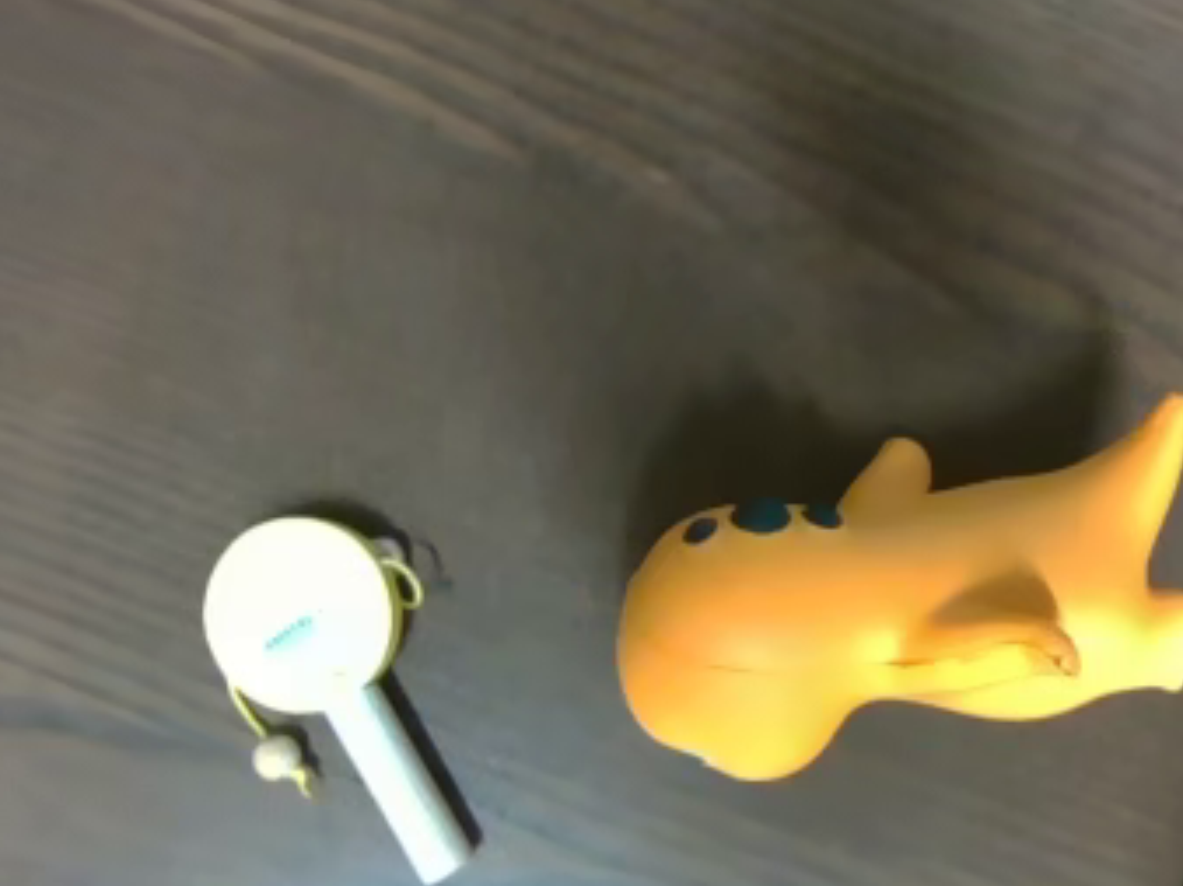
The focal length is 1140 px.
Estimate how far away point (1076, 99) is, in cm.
34.3
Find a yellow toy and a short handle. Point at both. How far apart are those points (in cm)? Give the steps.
Yellow toy: pixel (960, 597), depth ≈ 25.8 cm
Short handle: pixel (369, 730), depth ≈ 29.3 cm
Difference in the image plane ≈ 15.0 cm
Depth difference = 29.3 - 25.8 = 3.5 cm
Distance = √(difference in the image plane² + depth difference²) = √(15.0² + 3.5²) = 15.4 cm
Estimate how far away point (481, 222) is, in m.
0.319
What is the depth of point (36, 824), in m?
0.293
